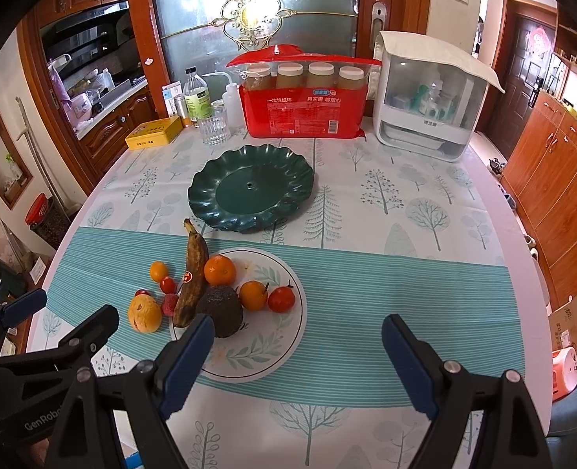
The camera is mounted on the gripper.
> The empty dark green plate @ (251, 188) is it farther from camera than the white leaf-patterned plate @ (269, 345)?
Yes
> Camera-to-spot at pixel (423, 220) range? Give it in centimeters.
40.0
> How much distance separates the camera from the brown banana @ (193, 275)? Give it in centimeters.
32.1
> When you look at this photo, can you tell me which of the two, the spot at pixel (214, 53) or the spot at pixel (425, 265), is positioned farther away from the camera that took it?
spot at pixel (214, 53)
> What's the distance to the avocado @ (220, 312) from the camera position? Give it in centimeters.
26.8
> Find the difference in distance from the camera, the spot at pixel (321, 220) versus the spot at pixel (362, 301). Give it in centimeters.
9.2
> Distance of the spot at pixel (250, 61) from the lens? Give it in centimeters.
42.1
